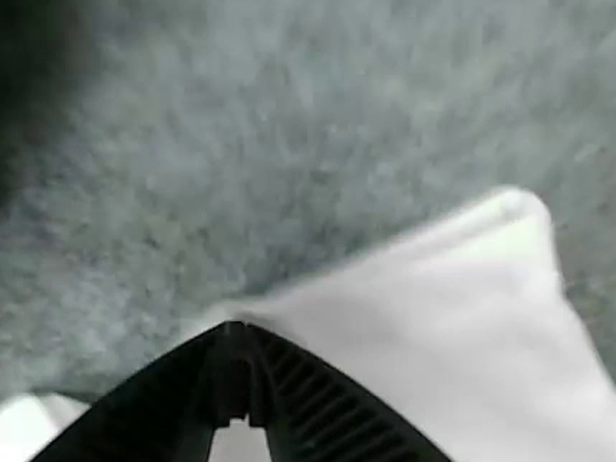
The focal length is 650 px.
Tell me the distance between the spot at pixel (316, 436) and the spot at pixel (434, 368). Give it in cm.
About 4.0 cm.
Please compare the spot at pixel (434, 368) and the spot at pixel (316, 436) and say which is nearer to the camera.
The spot at pixel (316, 436).
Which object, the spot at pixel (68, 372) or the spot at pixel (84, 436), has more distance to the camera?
The spot at pixel (68, 372).
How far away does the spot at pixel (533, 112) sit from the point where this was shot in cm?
About 10.5 cm.
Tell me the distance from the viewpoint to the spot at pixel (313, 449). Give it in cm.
About 9.3 cm.
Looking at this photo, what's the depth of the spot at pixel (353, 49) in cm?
About 10.1 cm.
